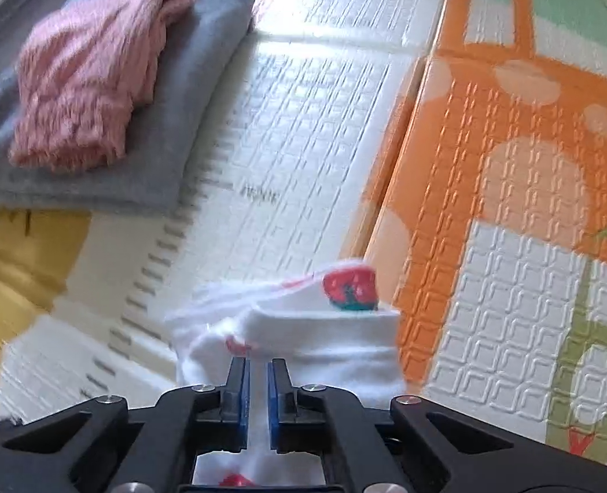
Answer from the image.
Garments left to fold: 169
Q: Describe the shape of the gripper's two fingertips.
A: narrow, straight and upright
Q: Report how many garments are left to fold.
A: 169 garments
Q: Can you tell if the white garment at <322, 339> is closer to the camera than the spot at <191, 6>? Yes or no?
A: Yes.
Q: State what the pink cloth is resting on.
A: a grey folded fabric
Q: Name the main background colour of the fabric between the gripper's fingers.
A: The fabric is mainly white.
